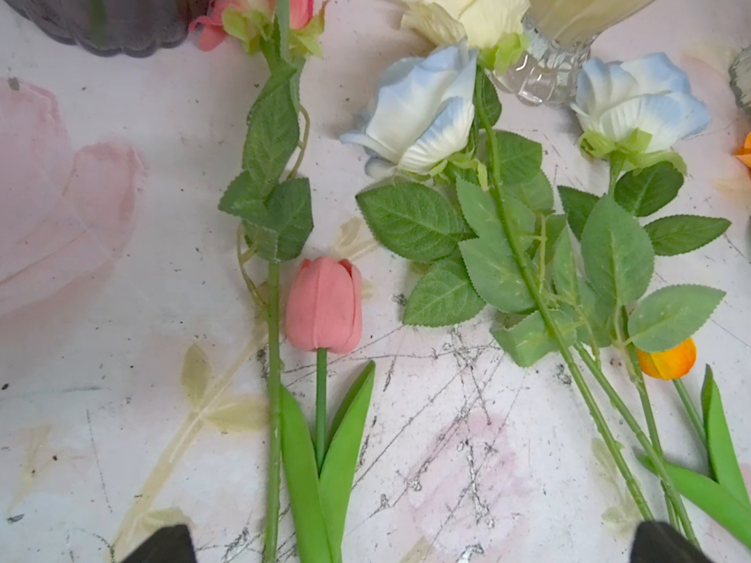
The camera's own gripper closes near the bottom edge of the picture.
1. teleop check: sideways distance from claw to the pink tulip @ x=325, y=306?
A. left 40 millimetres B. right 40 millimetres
A. left 40 millimetres
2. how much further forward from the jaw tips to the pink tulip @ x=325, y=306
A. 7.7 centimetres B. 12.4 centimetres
B. 12.4 centimetres
